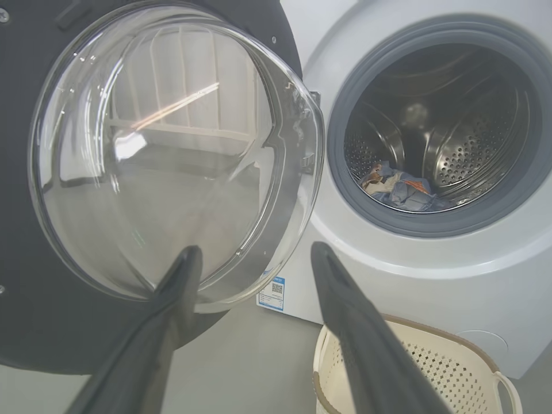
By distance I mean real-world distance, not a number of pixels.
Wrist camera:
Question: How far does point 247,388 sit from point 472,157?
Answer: 31.1 inches

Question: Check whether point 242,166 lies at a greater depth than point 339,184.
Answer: No

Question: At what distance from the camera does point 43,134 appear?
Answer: 7.0 inches

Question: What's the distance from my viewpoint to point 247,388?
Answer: 21.3 inches

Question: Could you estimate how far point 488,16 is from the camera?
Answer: 14.7 inches

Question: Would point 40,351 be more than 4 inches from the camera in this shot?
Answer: Yes

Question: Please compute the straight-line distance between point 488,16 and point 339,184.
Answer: 12.1 inches

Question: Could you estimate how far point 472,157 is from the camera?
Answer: 29.7 inches

